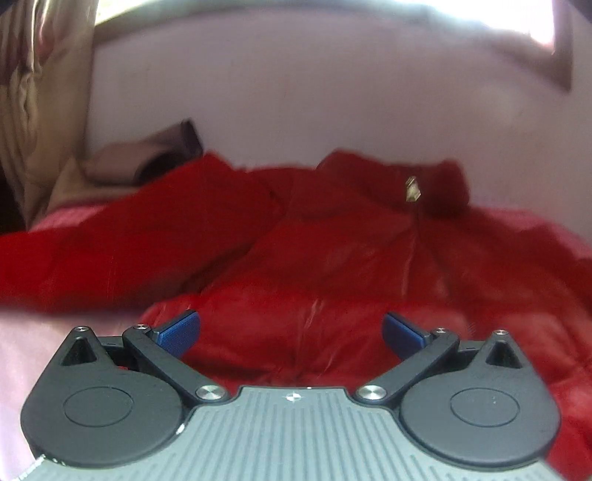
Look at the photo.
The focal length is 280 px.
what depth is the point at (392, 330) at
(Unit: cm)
12.3cm
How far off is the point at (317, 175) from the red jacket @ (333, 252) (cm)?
13.3cm
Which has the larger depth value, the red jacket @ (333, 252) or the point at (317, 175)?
the point at (317, 175)
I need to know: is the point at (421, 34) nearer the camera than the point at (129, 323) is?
no
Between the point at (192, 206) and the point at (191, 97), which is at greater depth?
the point at (191, 97)
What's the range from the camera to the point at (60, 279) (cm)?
20.0cm
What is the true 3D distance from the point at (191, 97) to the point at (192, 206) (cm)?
33.8cm
